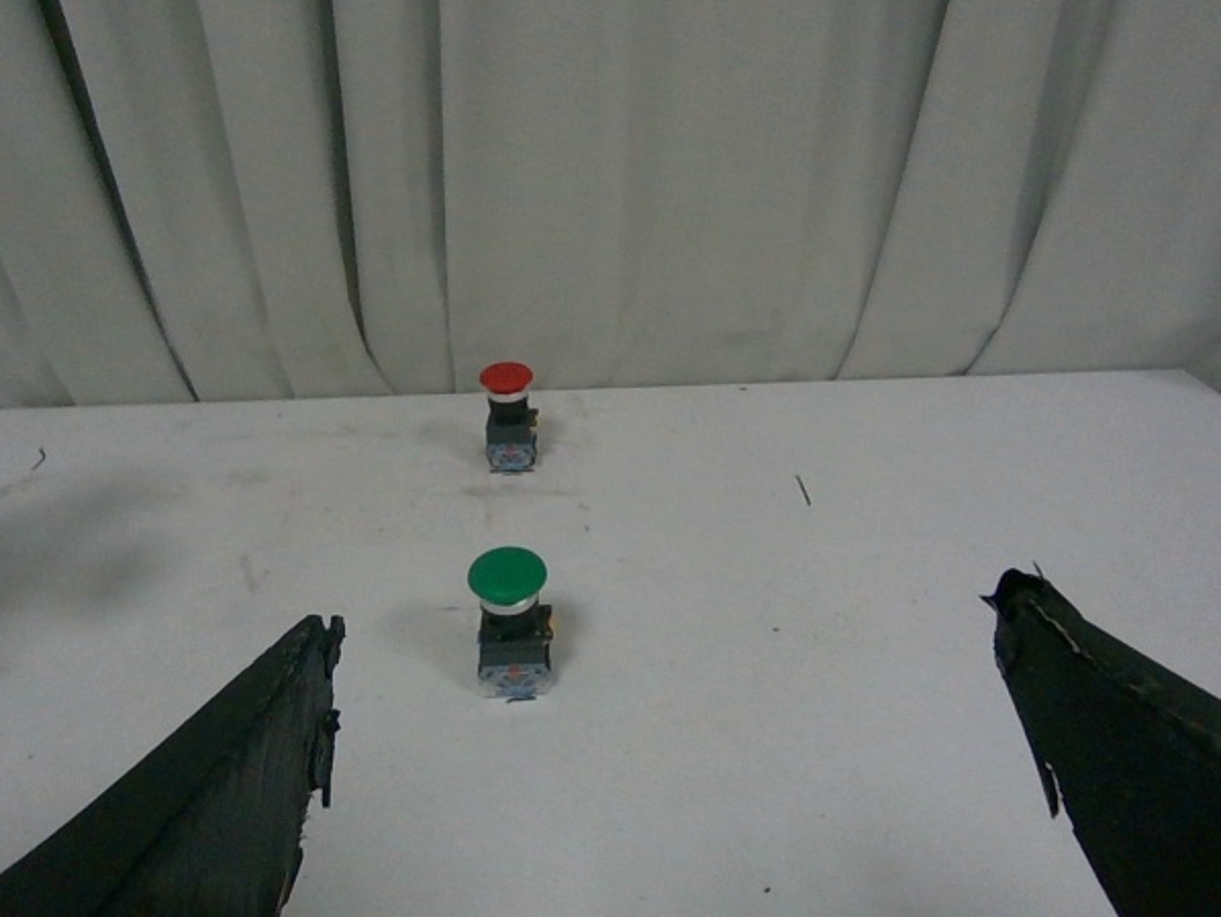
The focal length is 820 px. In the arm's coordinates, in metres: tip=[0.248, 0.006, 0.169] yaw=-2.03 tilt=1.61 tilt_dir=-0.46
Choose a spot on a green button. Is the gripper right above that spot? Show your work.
Green button: at (511, 623)
Where the gripper would land: below the image
Offset right in the image ≈ -0.042 m
Offset up in the image ≈ 0.229 m
Image right, in the arm's axes = (cos(yaw), sin(yaw)) = (cos(-2.03), sin(-2.03)) = (-0.443, -0.896)
Image up, in the arm's axes = (-sin(yaw), cos(yaw)) = (0.896, -0.443)
Move = offset right · image right + offset up · image up = -0.042 · (-0.443, -0.896) + 0.229 · (0.896, -0.443) = (0.224, -0.064) m
Target = tip + move = (0.248, 0.006) + (0.224, -0.064) = (0.472, -0.058) m
Distance to move = √(0.224² + (-0.064)²) = 0.233 m
Lined up (within 0.02 m)? 0.233 ≥ 0.02, so no
